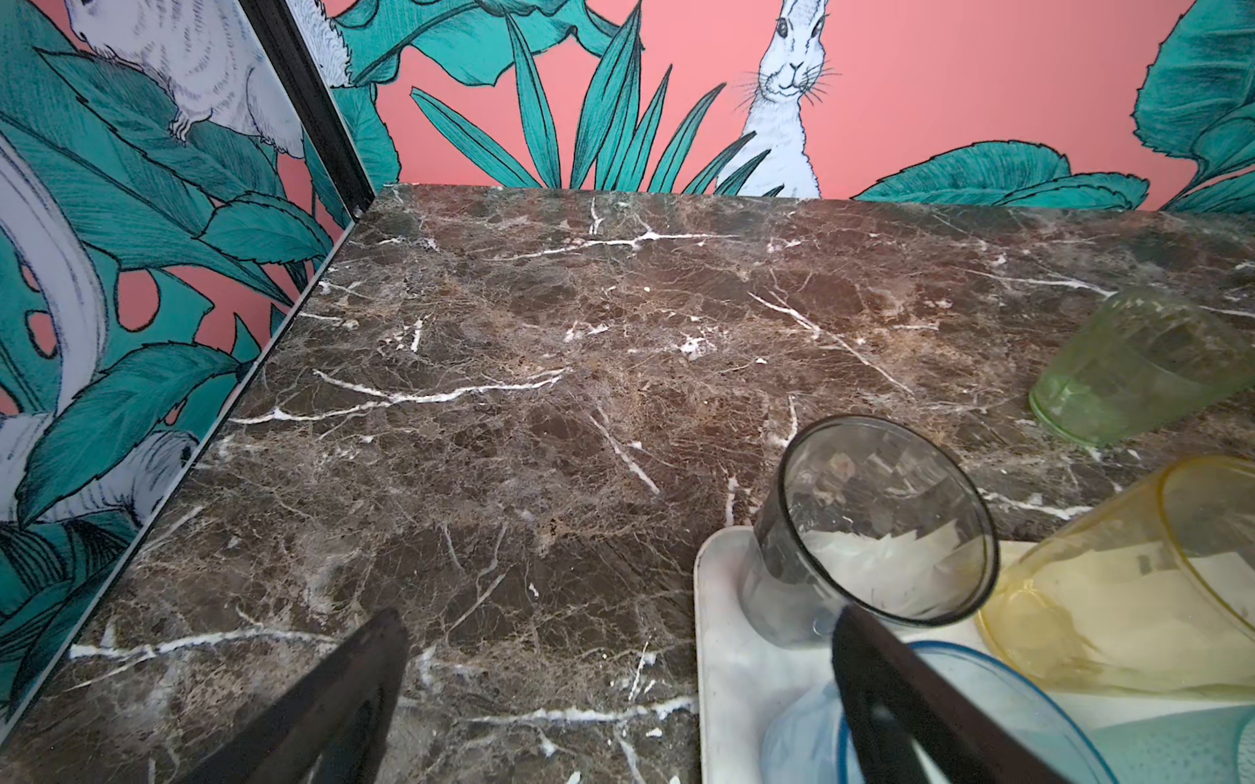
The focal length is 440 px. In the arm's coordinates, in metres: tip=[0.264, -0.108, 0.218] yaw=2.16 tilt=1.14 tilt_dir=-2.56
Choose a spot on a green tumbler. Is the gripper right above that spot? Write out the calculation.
Green tumbler: at (1104, 382)
Spot straight below the gripper: (604, 711)
Gap right in the picture: about 0.354 m
Gap up in the picture: about 0.169 m
Picture right, in the arm's axes = (cos(yaw), sin(yaw)) = (cos(2.16), sin(2.16)) = (-0.556, 0.831)
Picture up, in the arm's axes = (-sin(yaw), cos(yaw)) = (-0.831, -0.556)
Move = gap right * picture right + gap up * picture up = 0.354 * (-0.556, 0.831) + 0.169 * (-0.831, -0.556) = (-0.337, 0.200) m
Goal = tip + move = (0.264, -0.108) + (-0.337, 0.200) = (-0.073, 0.092) m
Distance to move = sqrt((-0.337)^2 + 0.200^2) = 0.392 m
Lined up (within 0.02 m)? 0.392 >= 0.02, so no
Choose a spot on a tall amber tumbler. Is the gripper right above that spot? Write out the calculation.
Tall amber tumbler: at (1121, 608)
Spot straight below the gripper: (604, 711)
Gap right in the picture: about 0.226 m
Gap up in the picture: about 0.026 m
Picture right, in the arm's axes = (cos(yaw), sin(yaw)) = (cos(2.16), sin(2.16)) = (-0.556, 0.831)
Picture up, in the arm's axes = (-sin(yaw), cos(yaw)) = (-0.831, -0.556)
Move = gap right * picture right + gap up * picture up = 0.226 * (-0.556, 0.831) + 0.026 * (-0.831, -0.556) = (-0.147, 0.173) m
Goal = tip + move = (0.264, -0.108) + (-0.147, 0.173) = (0.117, 0.065) m
Distance to move = sqrt((-0.147)^2 + 0.173^2) = 0.227 m
Lined up (within 0.02 m)? 0.227 >= 0.02, so no
